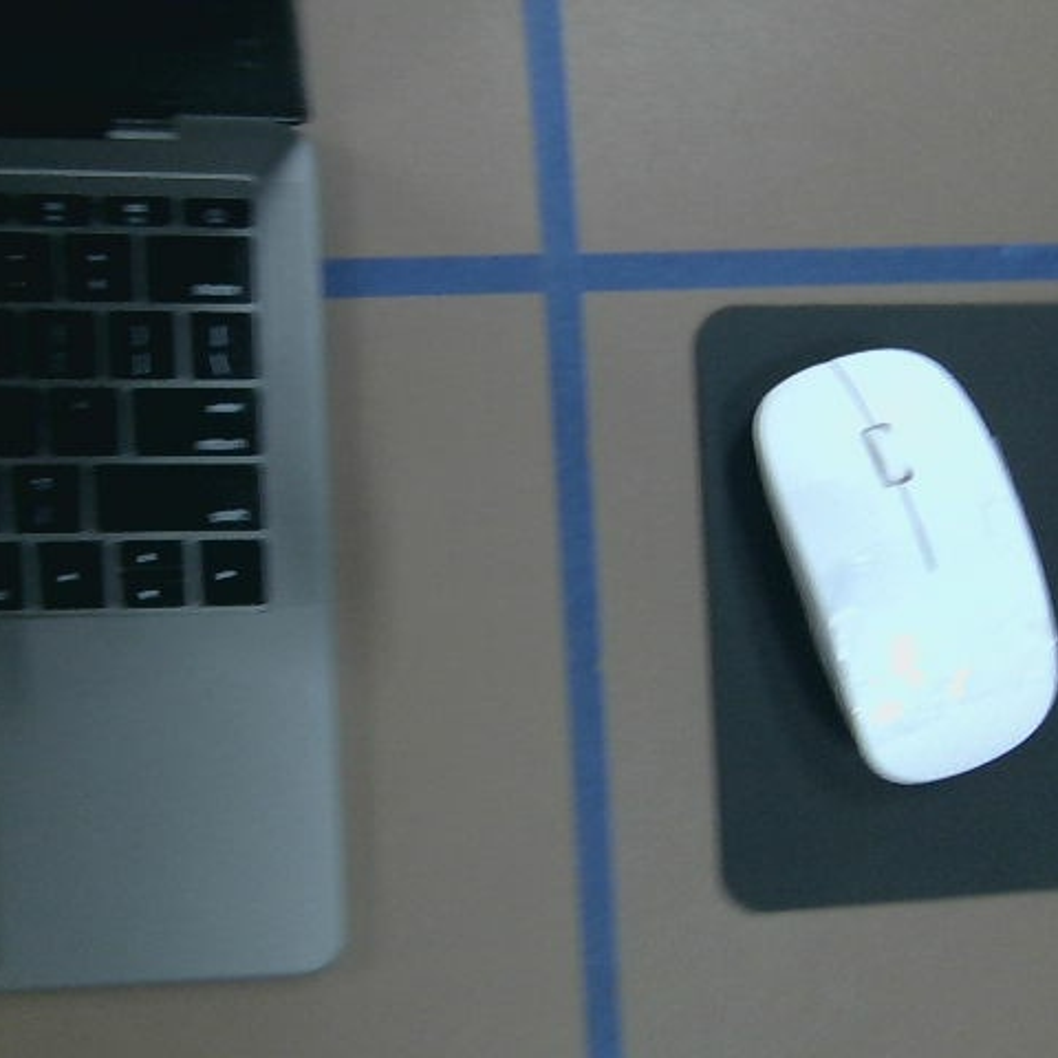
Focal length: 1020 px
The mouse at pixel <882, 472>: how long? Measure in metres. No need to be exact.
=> Estimated 0.11 metres.
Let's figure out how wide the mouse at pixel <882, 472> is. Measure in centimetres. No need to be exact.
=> Approximately 6 centimetres.
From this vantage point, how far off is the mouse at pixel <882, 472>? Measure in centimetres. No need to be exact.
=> 26 centimetres from the camera.
